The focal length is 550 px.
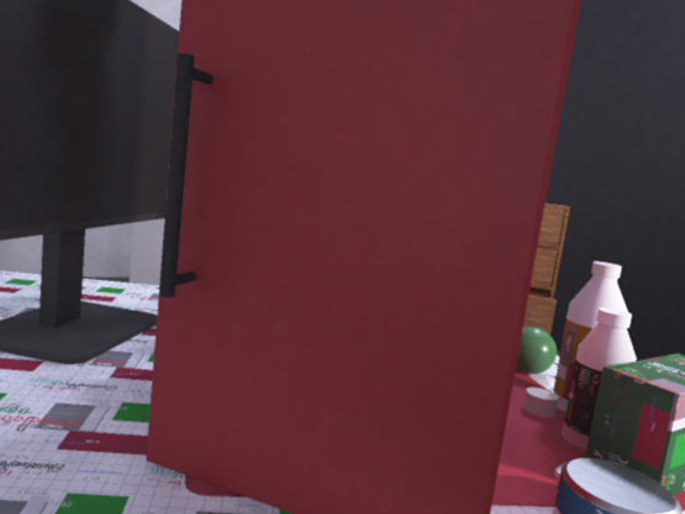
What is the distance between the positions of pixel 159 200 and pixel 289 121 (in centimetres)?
61.8

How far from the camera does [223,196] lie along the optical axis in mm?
395

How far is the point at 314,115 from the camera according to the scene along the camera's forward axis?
0.37m

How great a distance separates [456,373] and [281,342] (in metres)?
0.12

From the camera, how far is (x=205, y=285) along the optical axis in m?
0.41

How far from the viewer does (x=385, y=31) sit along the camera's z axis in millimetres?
346

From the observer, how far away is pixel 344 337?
1.235 ft

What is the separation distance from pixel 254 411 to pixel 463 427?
5.93 inches

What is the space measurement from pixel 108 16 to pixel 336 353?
1.938ft

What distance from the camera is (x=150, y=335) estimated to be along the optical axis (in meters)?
0.76

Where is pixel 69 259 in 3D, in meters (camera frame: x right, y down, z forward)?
(-0.368, 0.004, 0.712)

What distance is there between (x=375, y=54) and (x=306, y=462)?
286 millimetres

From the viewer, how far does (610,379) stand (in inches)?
20.96

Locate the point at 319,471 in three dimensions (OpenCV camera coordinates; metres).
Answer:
(-0.017, 0.154, 0.393)

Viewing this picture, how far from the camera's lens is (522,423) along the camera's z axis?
24.95 inches

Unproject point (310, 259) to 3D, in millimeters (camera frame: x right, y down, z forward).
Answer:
(-23, 2, 378)

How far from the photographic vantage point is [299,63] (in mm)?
366
